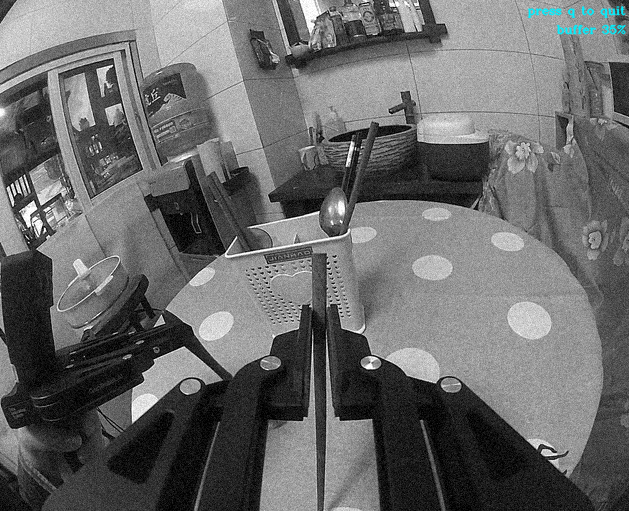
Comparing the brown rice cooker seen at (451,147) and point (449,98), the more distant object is point (449,98).
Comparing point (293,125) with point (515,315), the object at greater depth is point (293,125).
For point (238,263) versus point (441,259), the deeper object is point (441,259).
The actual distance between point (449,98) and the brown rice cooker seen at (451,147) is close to 52 cm.
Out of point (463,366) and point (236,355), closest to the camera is point (463,366).
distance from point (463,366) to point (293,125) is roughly 119 cm
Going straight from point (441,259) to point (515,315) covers 17 cm.
